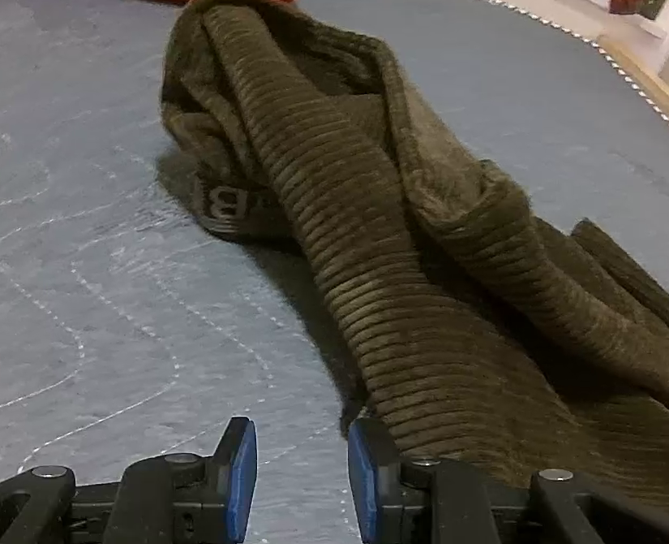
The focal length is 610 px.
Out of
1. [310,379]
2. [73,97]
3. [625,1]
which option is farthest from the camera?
[625,1]

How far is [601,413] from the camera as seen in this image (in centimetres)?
38.4

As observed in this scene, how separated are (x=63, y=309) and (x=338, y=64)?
26.9 cm

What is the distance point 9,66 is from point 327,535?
0.583 meters

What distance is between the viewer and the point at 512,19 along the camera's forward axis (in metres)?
1.329

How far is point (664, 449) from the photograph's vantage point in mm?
379

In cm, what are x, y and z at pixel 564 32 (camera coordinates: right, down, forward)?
(61.9, -64.0, 144.7)

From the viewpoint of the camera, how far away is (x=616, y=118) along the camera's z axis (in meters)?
1.068

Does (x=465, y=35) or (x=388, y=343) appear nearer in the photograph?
(x=388, y=343)

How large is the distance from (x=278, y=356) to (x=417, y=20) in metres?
0.866

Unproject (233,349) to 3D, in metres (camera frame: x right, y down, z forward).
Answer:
(-0.070, 0.053, 0.412)

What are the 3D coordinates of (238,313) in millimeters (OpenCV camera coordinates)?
(-70, 30, 436)

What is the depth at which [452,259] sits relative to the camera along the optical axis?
1.106ft

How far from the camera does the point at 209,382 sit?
388 millimetres

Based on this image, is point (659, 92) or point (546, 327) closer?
point (546, 327)

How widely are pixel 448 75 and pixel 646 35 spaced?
3.178 ft

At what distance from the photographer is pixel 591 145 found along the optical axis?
907 millimetres

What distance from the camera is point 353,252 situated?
343 mm

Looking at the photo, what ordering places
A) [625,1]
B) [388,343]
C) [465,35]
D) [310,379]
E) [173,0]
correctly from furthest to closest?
[625,1], [465,35], [173,0], [310,379], [388,343]

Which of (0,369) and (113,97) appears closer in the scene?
(0,369)

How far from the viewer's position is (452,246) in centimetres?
32.1

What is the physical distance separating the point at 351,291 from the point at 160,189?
247mm

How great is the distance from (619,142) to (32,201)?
0.934 m
